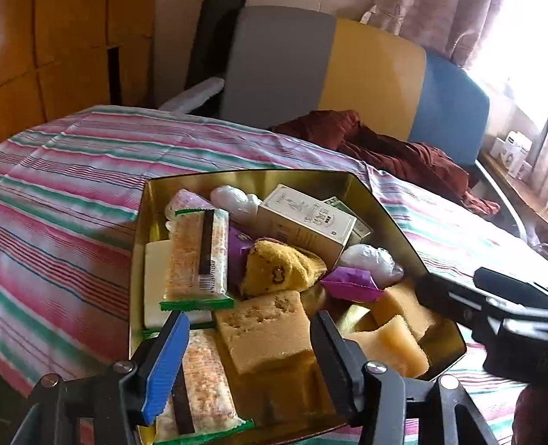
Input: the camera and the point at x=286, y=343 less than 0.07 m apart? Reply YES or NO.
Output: NO
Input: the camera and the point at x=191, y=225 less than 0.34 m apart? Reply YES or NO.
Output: YES
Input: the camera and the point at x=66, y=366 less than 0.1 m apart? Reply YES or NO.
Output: NO
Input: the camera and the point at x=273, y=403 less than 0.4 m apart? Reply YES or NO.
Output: YES
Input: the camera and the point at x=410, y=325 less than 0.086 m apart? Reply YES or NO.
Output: NO
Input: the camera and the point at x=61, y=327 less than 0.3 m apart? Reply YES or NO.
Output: YES
